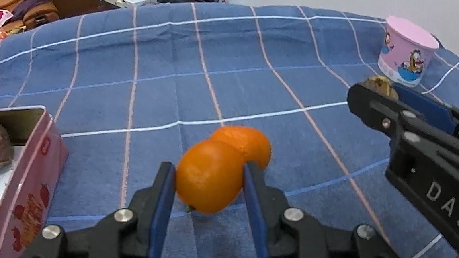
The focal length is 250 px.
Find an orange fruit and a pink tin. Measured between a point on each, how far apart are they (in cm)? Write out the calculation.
Orange fruit: at (210, 169), depth ≈ 11.4 cm
Pink tin: at (408, 48), depth ≈ 26.4 cm
Gap in the image plane ≈ 31.4 cm
Depth gap = 26.4 - 11.4 = 15.0 cm
Straight-line distance = √(gap in the image plane² + depth gap²) = √(31.4² + 15.0²) = 34.8 cm
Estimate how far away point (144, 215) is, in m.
0.078
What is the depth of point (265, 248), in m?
0.068
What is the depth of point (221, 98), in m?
0.265
